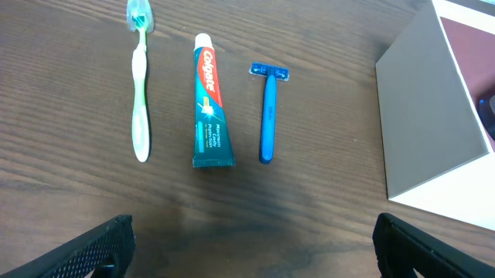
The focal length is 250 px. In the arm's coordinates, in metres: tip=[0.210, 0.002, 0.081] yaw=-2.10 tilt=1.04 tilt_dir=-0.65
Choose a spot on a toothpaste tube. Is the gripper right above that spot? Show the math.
Toothpaste tube: pixel (213, 154)
Spot straight below the gripper: (218, 259)
Error right in the picture ≈ -0.011 m
Error up in the picture ≈ 0.077 m
Picture right, in the arm's axes = (cos(yaw), sin(yaw)) = (cos(-2.10), sin(-2.10)) = (-0.505, -0.863)
Picture up, in the arm's axes = (-sin(yaw), cos(yaw)) = (0.863, -0.505)
Move = error right × picture right + error up × picture up = -0.011 × (-0.505, -0.863) + 0.077 × (0.863, -0.505) = (0.072, -0.029) m
Target = tip + move = (0.210, 0.002) + (0.072, -0.029) = (0.282, -0.027) m
Distance to move = √(0.072² + (-0.029)²) = 0.078 m
Lined up (within 0.02 m)? 0.078 ≥ 0.02, so no
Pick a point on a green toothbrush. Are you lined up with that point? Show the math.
Green toothbrush: pixel (140, 15)
Spot straight below the gripper: (218, 259)
Error right in the picture ≈ -0.101 m
Error up in the picture ≈ 0.224 m
Picture right, in the arm's axes = (cos(yaw), sin(yaw)) = (cos(-2.10), sin(-2.10)) = (-0.505, -0.863)
Picture up, in the arm's axes = (-sin(yaw), cos(yaw)) = (0.863, -0.505)
Move = error right × picture right + error up × picture up = -0.101 × (-0.505, -0.863) + 0.224 × (0.863, -0.505) = (0.244, -0.026) m
Target = tip + move = (0.210, 0.002) + (0.244, -0.026) = (0.454, -0.024) m
Distance to move = √(0.244² + (-0.026)²) = 0.245 m
Lined up (within 0.02 m)? 0.245 ≥ 0.02, so no
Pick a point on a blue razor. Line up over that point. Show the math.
Blue razor: pixel (275, 72)
Spot straight below the gripper: (218, 259)
Error right in the picture ≈ 0.045 m
Error up in the picture ≈ 0.182 m
Picture right, in the arm's axes = (cos(yaw), sin(yaw)) = (cos(-2.10), sin(-2.10)) = (-0.505, -0.863)
Picture up, in the arm's axes = (-sin(yaw), cos(yaw)) = (0.863, -0.505)
Move = error right × picture right + error up × picture up = 0.045 × (-0.505, -0.863) + 0.182 × (0.863, -0.505) = (0.134, -0.131) m
Target = tip + move = (0.210, 0.002) + (0.134, -0.131) = (0.344, -0.129) m
Distance to move = √(0.134² + (-0.131)²) = 0.187 m
Lined up already (within 0.02 m)? 0.187 ≥ 0.02, so no
